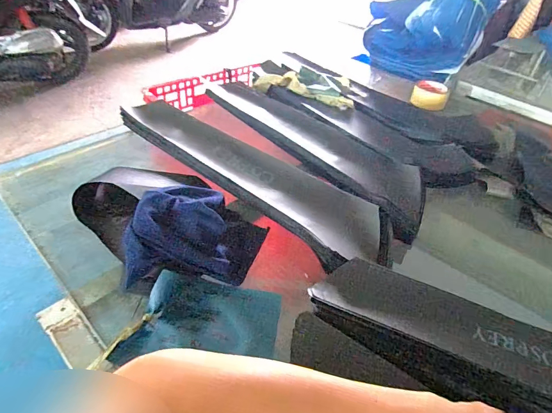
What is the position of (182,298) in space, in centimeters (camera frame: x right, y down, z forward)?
(-12.0, 11.7, 46.3)

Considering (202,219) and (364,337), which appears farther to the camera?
(202,219)

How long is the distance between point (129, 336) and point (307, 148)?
480 millimetres

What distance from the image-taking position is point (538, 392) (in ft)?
1.254

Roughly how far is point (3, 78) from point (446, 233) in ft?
8.712

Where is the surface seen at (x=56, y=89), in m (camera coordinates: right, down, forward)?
(-1.469, -0.787, 2.431)

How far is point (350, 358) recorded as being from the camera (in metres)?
0.425

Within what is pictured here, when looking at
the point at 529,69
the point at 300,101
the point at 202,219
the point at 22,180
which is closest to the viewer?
the point at 202,219

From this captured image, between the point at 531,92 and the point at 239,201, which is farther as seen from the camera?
the point at 531,92

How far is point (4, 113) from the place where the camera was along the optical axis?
212.4 cm

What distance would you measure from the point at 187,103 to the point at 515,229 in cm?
127.7

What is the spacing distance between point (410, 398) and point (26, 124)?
7.784 ft

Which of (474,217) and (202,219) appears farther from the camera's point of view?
(474,217)

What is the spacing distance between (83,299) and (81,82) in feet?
8.157

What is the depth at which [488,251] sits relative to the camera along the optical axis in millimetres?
603

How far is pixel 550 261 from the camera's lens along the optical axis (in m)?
0.588

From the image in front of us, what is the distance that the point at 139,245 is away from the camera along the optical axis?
0.467 m

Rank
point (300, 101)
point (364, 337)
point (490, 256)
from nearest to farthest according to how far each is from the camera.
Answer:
point (364, 337)
point (490, 256)
point (300, 101)

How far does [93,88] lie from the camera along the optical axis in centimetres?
238.1

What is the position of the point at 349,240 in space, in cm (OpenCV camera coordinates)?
(11.1, 5.2, 54.6)

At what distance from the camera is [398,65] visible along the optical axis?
1.186m

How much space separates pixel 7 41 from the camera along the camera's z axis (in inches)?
86.01

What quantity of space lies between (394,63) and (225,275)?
39.44 inches
